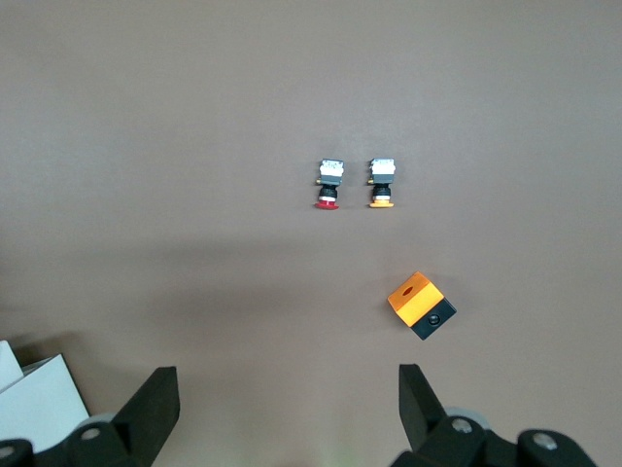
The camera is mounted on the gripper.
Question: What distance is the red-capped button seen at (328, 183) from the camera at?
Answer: Approx. 0.600 m.

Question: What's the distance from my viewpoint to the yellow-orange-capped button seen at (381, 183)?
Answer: Approx. 0.602 m.

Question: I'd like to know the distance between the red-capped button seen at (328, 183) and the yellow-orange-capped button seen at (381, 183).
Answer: Approx. 0.084 m.

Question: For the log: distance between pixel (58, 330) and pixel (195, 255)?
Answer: Approx. 0.285 m.

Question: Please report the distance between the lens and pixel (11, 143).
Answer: Approx. 0.615 m.

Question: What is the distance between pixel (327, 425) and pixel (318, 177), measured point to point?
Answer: Approx. 0.450 m.

